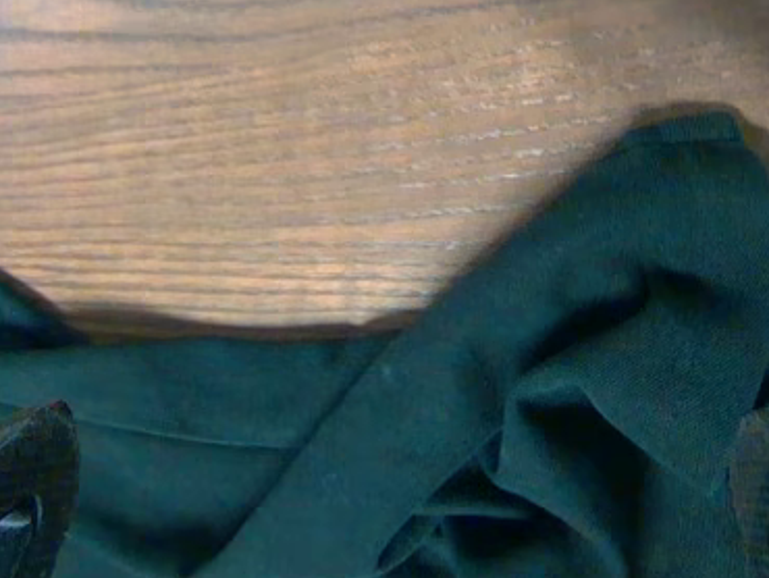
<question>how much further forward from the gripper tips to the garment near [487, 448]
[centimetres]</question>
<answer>8.3 centimetres</answer>
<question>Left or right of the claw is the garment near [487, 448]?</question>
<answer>right</answer>
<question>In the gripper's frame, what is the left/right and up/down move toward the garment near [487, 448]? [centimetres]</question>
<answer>2.4 centimetres to the right / 7.7 centimetres down</answer>
